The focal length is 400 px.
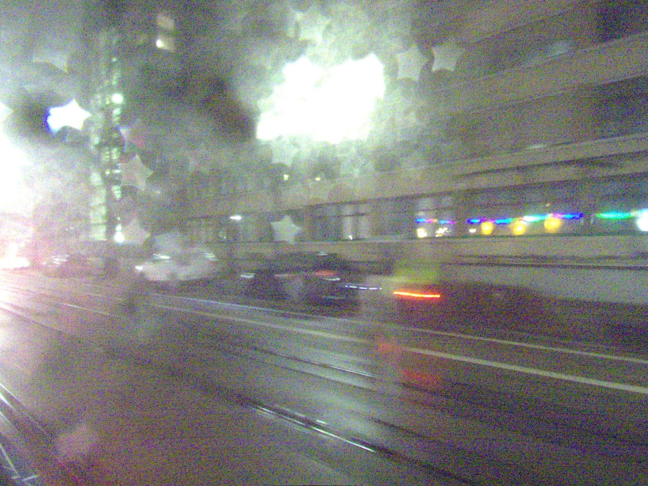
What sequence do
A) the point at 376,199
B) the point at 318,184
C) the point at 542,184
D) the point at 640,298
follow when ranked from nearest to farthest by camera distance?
1. the point at 640,298
2. the point at 542,184
3. the point at 376,199
4. the point at 318,184

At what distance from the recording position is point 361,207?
27339 mm

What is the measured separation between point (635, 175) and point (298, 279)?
16.0 m

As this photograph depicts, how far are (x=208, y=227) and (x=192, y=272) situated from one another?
24.0 m

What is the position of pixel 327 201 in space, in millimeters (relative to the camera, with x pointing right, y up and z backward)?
(259, 2822, -28560)

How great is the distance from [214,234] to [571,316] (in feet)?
109

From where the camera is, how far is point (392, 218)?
25.8 metres

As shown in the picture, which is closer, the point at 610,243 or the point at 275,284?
the point at 275,284

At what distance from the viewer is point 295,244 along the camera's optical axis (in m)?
30.5

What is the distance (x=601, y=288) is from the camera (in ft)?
35.3

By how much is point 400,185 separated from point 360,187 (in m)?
3.05

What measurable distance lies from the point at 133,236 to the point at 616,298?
123ft

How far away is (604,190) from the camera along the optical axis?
1854cm

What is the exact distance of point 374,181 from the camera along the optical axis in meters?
26.0

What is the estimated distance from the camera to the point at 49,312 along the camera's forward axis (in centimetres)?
1021

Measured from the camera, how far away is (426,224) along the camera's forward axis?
79.7 ft

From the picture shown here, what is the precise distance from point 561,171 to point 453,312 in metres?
14.6

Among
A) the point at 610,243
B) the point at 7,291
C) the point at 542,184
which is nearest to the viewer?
the point at 7,291

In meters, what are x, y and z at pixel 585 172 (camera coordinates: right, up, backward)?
(11.89, 3.14, -18.59)

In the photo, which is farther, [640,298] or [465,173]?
[465,173]

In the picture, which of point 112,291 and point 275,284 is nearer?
point 275,284

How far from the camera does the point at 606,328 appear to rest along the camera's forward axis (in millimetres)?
8055

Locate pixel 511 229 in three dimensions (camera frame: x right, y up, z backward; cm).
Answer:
(977, 66, -2120)
